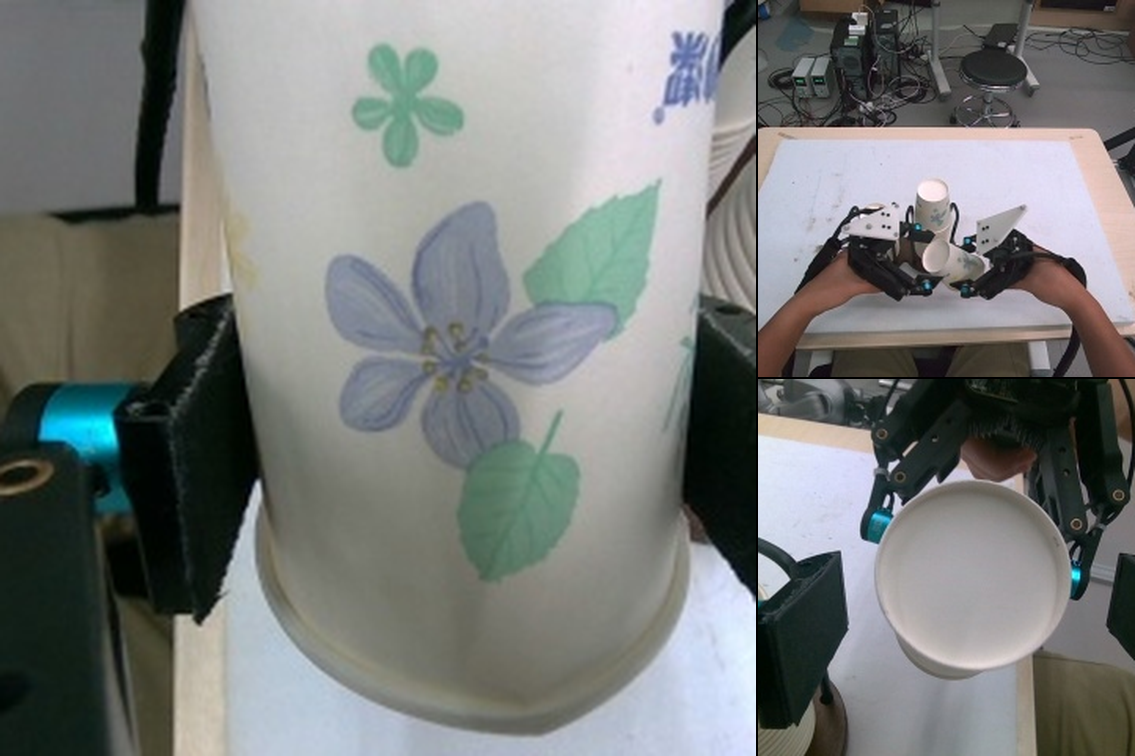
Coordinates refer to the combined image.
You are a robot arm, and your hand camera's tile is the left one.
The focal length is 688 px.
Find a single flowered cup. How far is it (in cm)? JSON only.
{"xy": [461, 345], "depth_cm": 7.2}
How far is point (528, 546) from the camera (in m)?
0.081
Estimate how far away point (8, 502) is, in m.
0.066
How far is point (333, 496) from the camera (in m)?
0.084
